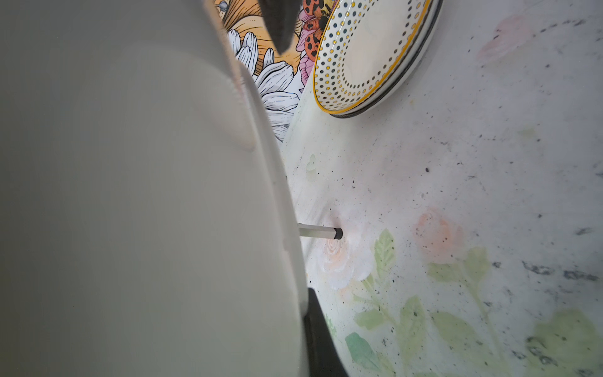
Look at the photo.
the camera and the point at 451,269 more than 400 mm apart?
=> No.
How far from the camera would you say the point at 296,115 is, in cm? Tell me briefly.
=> In camera coordinates, the point at 296,115 has a depth of 53.3 cm.
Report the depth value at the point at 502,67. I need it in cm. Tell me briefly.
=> The distance between the lens and the point at 502,67 is 18.6 cm.
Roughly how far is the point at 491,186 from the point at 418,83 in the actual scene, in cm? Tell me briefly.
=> Going straight from the point at 491,186 to the point at 418,83 covers 13.9 cm.
